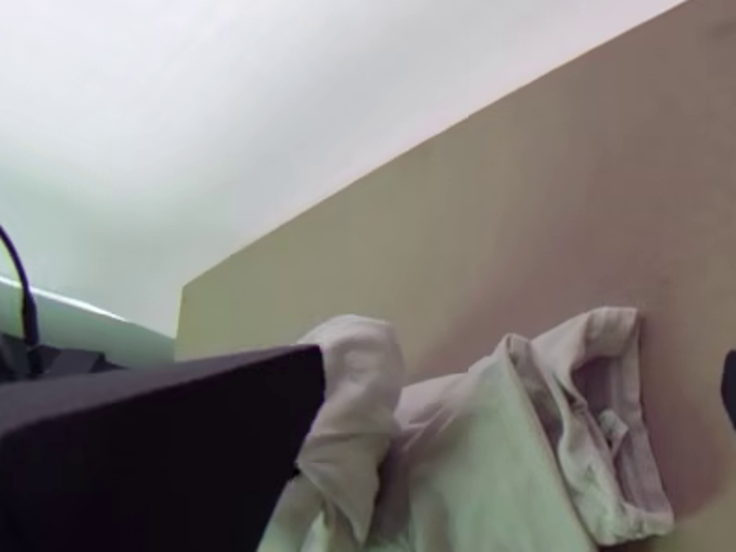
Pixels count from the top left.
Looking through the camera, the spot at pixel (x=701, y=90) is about 34.7 cm away.
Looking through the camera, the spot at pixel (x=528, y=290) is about 43.2 cm away.
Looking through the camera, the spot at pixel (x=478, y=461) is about 38.5 cm away.
